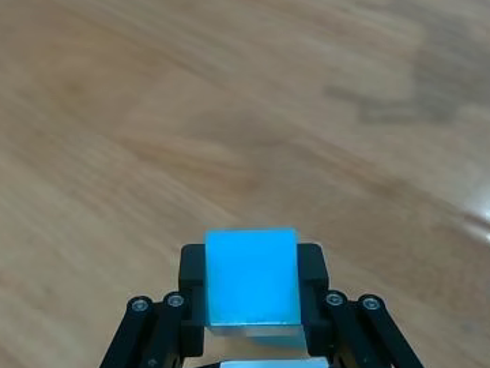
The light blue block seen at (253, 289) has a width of 3 centimeters.
